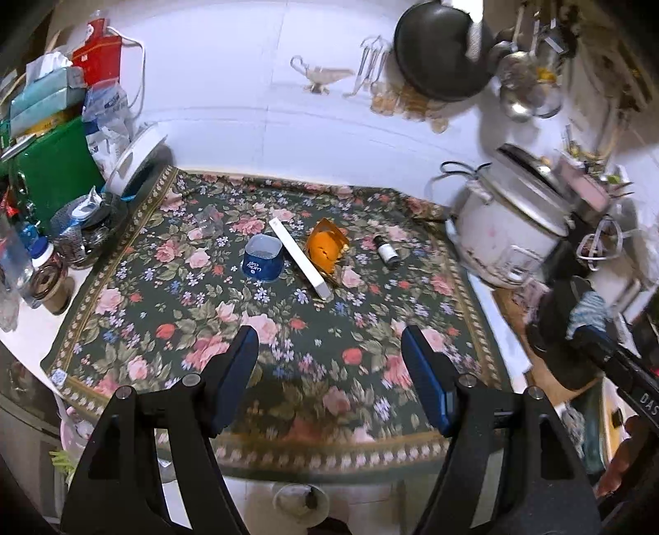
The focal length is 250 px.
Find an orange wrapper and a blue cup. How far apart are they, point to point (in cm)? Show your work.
Orange wrapper: at (325, 249), depth ≈ 40.8 cm
Blue cup: at (262, 264), depth ≈ 37.1 cm
Difference across the image ≈ 9.7 cm
Depth difference = 40.8 - 37.1 = 3.7 cm
Distance = √(difference across the image² + depth difference²) = √(9.7² + 3.7²) = 10.4 cm
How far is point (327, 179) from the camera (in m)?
0.578
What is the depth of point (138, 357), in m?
0.245
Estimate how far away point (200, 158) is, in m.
0.517
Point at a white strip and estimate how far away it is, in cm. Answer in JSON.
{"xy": [300, 259], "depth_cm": 37.0}
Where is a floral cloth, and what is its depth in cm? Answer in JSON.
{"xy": [288, 329], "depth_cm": 33.6}
